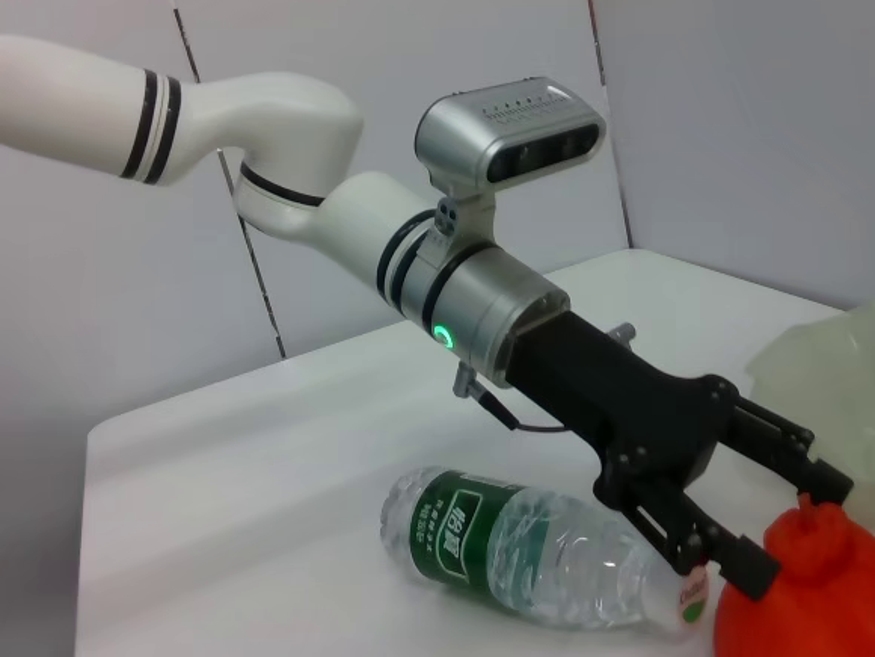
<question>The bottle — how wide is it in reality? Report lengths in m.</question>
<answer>about 0.063 m</answer>
